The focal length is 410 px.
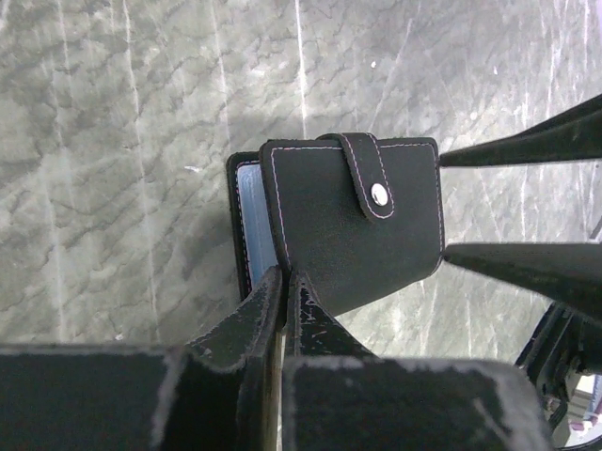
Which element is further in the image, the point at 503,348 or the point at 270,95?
the point at 503,348

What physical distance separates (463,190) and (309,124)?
0.13 m

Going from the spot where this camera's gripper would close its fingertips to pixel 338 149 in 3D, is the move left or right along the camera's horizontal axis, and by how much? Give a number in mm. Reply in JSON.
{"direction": "right", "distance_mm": 19}

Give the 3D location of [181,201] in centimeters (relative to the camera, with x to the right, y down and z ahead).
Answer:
(-4.4, -0.9, 14.8)

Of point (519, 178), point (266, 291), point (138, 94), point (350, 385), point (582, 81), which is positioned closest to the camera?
point (350, 385)

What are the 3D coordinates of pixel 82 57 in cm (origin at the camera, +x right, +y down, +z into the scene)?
(-6.9, -5.3, 12.8)

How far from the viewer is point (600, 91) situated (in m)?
0.44

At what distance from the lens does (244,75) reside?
164 mm

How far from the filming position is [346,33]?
0.654 feet

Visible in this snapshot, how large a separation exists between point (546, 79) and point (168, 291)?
36.5cm

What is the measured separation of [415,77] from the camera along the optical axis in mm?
234

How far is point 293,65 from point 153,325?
122 millimetres

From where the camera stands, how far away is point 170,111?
146 millimetres

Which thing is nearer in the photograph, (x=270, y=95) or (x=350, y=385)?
(x=350, y=385)

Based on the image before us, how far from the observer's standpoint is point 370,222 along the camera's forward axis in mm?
167

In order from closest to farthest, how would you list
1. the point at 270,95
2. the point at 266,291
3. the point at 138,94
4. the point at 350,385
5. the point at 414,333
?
the point at 350,385
the point at 266,291
the point at 138,94
the point at 270,95
the point at 414,333

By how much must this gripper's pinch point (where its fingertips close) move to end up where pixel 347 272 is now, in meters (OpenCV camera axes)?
(0.023, 0.000, 0.010)

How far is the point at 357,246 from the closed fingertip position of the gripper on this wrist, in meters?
0.03

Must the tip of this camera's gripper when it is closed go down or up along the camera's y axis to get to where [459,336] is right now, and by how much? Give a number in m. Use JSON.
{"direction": "down", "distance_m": 0.055}

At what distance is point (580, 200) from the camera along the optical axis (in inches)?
16.00

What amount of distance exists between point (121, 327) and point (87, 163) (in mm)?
55

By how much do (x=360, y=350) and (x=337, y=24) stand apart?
17.0cm

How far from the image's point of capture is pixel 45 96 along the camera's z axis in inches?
4.80

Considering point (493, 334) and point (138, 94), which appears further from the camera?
point (493, 334)

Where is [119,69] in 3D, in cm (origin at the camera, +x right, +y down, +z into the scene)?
(-6.0, -5.2, 13.5)

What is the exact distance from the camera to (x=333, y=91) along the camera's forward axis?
194mm

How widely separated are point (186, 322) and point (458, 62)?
0.23 m
